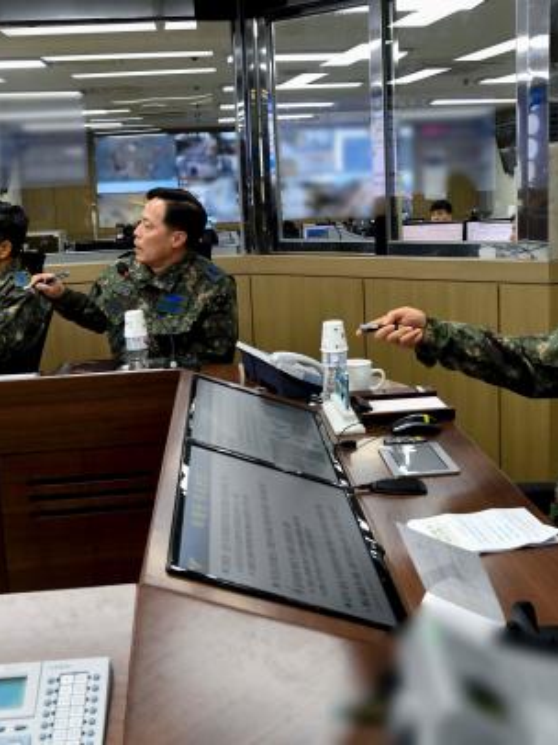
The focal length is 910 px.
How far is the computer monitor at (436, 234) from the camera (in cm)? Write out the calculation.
Edge pixels: (401, 232), (463, 233)
Actual size ≈ 29.2 cm
Apparent size = sqrt((463 - 401)^2 + (233 - 232)^2) = 62 px
Depth = focal length * actual size / apparent size = 910 * 29.2 / 62 = 428.6 cm
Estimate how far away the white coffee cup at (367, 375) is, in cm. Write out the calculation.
Edge pixels: (347, 371), (383, 371)
Actual size ≈ 10.2 cm
Apparent size = 383 - 347 = 36 px
Depth = focal length * actual size / apparent size = 910 * 10.2 / 36 = 257.8 cm
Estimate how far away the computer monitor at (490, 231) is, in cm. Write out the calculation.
Edge pixels: (465, 232), (514, 230)
Actual size ≈ 21.4 cm
Apparent size = sqrt((514 - 465)^2 + (232 - 230)^2) = 49 px
Depth = focal length * actual size / apparent size = 910 * 21.4 / 49 = 397.4 cm
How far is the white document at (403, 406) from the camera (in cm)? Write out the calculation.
Edge pixels: (367, 411), (449, 406)
Actual size ≈ 20.6 cm
Apparent size = sqrt((449 - 367)^2 + (411 - 406)^2) = 82 px
Depth = focal length * actual size / apparent size = 910 * 20.6 / 82 = 228.6 cm
